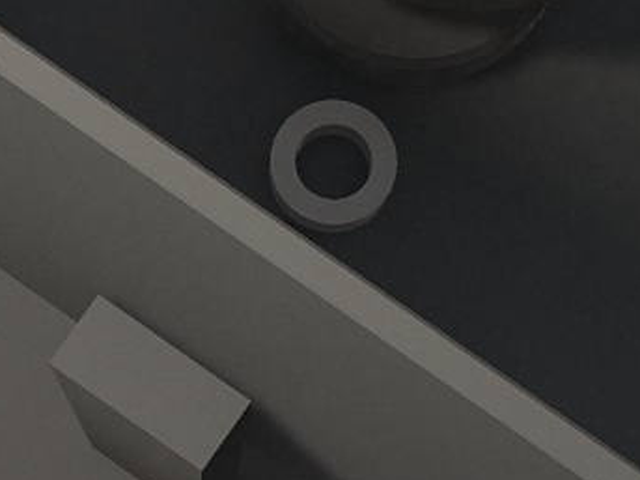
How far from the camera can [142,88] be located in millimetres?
974

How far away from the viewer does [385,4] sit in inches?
37.37

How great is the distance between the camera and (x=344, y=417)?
586 mm

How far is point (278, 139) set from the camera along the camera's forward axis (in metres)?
0.953

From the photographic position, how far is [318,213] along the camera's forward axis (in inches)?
37.33

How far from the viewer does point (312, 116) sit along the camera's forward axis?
37.62 inches
